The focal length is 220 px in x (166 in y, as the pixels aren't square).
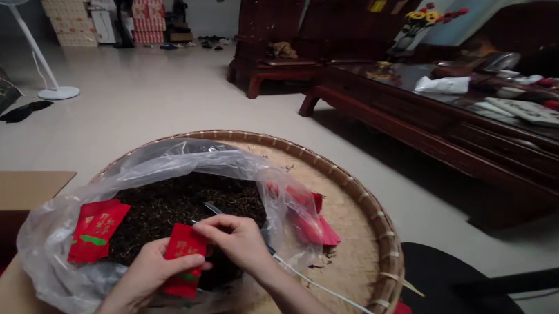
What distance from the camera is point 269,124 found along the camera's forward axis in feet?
5.890

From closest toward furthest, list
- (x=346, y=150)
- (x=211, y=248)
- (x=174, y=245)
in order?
(x=174, y=245), (x=211, y=248), (x=346, y=150)

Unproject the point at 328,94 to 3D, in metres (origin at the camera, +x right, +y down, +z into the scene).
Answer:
(0.321, -0.594, 1.694)

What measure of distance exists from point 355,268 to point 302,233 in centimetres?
12.7

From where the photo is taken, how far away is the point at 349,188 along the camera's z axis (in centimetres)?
66.8

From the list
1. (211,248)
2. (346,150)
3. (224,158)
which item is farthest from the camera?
(346,150)

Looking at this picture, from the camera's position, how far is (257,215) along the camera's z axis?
47.2cm

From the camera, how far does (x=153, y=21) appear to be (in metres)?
3.190

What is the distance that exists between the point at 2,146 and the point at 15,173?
847 millimetres

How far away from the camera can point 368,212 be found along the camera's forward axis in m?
0.616

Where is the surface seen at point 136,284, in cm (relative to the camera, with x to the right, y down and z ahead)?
(-17.2, 21.0, 24.4)

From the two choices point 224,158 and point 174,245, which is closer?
point 174,245

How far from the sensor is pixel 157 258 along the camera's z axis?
0.908 ft

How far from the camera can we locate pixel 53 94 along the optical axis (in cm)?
131.8

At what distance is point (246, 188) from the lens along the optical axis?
1.591ft

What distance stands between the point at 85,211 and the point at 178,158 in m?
0.220

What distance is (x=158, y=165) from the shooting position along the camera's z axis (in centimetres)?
37.0

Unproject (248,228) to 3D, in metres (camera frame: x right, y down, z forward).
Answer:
(-0.045, 0.129, 0.313)

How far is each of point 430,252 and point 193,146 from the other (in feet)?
3.800

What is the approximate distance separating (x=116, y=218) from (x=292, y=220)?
34.8 cm

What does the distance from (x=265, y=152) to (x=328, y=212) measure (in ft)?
0.936

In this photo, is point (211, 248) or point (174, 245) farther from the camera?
point (211, 248)
